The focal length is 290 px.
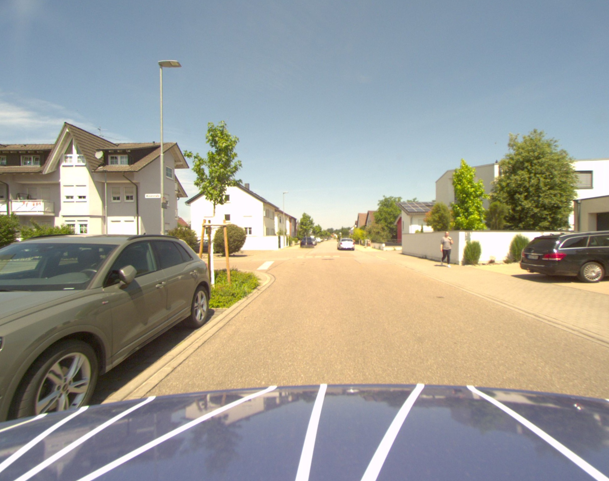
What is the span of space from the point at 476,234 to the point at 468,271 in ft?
9.53

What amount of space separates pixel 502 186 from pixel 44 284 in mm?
19289

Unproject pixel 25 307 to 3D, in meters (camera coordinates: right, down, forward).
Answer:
(-2.37, 0.58, 2.63)

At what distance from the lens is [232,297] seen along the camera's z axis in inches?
283

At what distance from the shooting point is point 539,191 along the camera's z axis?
45.7 feet

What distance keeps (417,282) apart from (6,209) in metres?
32.2

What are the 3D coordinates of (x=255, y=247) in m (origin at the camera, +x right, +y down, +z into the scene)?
(-6.17, 0.96, 37.31)

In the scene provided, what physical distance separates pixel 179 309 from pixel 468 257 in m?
13.5

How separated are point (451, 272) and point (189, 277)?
436 inches

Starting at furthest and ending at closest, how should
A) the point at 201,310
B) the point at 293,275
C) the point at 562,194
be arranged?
1. the point at 562,194
2. the point at 293,275
3. the point at 201,310

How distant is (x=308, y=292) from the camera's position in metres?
8.58

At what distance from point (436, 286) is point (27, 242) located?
26751mm

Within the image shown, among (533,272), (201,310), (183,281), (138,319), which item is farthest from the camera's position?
(533,272)

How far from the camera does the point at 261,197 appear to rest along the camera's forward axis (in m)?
41.6

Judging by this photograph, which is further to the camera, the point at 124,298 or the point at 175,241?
the point at 175,241

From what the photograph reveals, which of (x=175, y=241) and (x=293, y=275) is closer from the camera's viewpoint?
(x=293, y=275)

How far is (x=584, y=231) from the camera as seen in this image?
13015mm

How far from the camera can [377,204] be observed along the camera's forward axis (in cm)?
5969

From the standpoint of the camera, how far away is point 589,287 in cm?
782

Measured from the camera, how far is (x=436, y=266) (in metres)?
14.5

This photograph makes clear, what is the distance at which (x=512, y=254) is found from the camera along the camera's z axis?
13.7 metres

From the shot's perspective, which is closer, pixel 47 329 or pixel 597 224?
pixel 47 329

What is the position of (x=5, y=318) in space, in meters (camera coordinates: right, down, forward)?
(-2.34, 0.62, 2.43)
